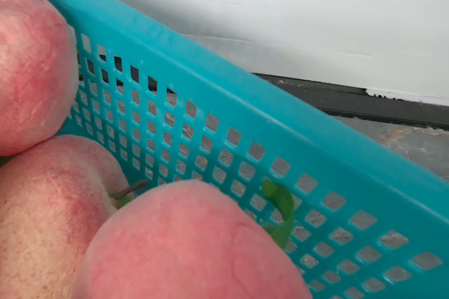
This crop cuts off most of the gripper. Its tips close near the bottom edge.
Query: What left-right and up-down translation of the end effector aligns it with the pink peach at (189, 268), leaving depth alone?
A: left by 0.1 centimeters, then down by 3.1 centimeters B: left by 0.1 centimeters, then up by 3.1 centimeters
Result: B
